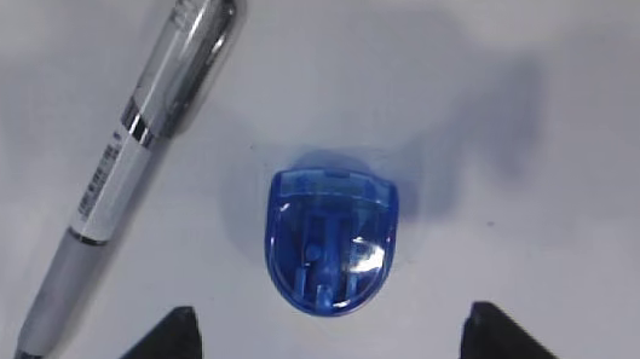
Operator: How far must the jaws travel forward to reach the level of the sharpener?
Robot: 1.8 inches
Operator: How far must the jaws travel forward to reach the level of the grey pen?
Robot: 2.3 inches
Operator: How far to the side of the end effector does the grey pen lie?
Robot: 2.0 inches left
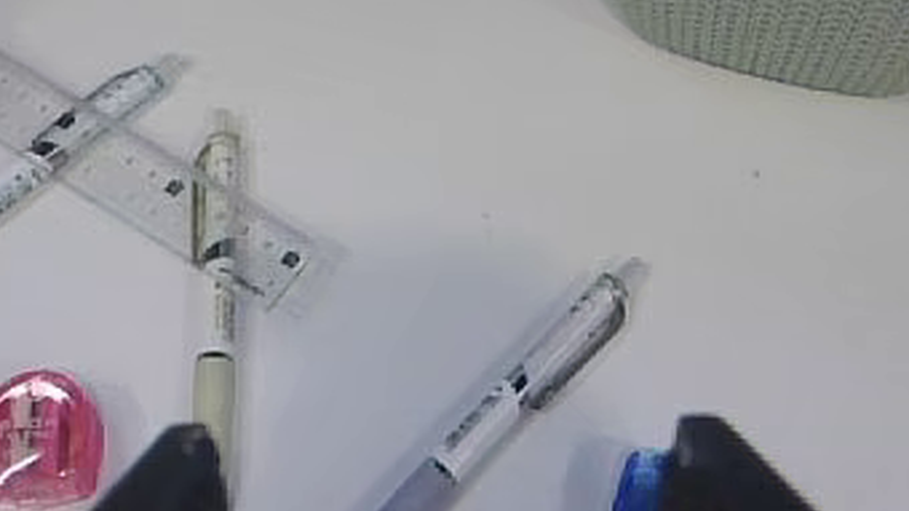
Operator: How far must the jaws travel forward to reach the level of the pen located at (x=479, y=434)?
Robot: 9.1 inches
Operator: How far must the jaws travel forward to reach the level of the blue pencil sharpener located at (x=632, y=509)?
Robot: 8.0 inches
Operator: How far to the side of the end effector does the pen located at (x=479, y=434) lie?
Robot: 0.7 inches right
